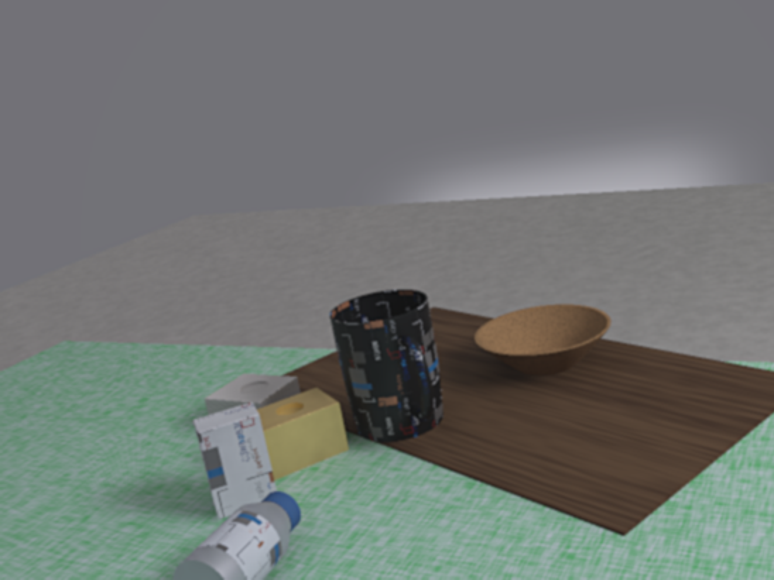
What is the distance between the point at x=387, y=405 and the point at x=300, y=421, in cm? 7.3
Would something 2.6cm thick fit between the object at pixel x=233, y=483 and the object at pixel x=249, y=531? Yes.
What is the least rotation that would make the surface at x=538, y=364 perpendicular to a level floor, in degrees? 45
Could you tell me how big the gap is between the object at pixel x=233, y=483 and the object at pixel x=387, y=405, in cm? 8.6
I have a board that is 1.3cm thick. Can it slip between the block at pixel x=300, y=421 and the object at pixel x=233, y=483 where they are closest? No.
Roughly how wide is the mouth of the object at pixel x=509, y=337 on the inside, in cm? 12.4
